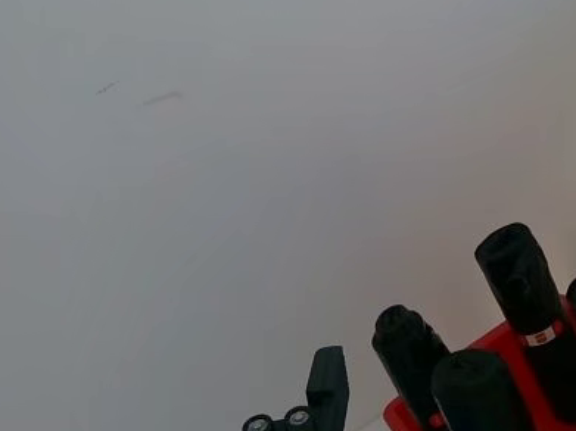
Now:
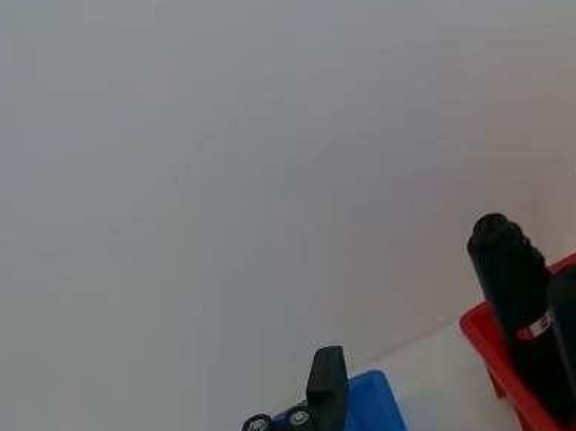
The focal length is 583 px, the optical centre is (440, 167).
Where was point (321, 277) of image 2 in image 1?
[250, 381]
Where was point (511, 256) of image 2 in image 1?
[413, 346]
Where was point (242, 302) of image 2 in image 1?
[170, 417]
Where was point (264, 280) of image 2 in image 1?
[191, 391]
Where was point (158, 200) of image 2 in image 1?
[76, 325]
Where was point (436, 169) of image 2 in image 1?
[356, 262]
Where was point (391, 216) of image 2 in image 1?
[315, 313]
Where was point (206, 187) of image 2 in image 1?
[125, 306]
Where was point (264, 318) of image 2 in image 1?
out of view
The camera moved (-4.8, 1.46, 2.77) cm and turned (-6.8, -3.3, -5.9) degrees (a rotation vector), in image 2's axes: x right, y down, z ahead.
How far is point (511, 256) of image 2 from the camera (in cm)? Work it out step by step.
Match in image 1: (413, 346)
Lens distortion: small
Corrected for the turn = (413, 346) rotated by (6.8, 3.3, 5.9) degrees = (433, 271)
Disparity in x = 433 - 511 = -78 px
Pixels from centre = 433 - 440 = -7 px
Depth = (focal length * move right - pixels from centre * move ahead) / disparity = (583 * (-4.8) - (-7) * 2.77) / (-78) = (-2798.4 - (-19.39)) / (-78) = -2779.01 / (-78) = 35.6 cm
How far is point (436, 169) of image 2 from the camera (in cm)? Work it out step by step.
Match in image 1: (356, 262)
Lens distortion: small
Corrected for the turn = (356, 262) rotated by (6.8, 3.3, 5.9) degrees = (385, 184)
Disparity in x = 385 - 436 = -51 px
Pixels from centre = 385 - 440 = -55 px
Depth = (focal length * move right - pixels from centre * move ahead) / disparity = (583 * (-4.8) - (-55) * 2.77) / (-51) = (-2798.4 - (-152.35)) / (-51) = -2646.05 / (-51) = 51.9 cm
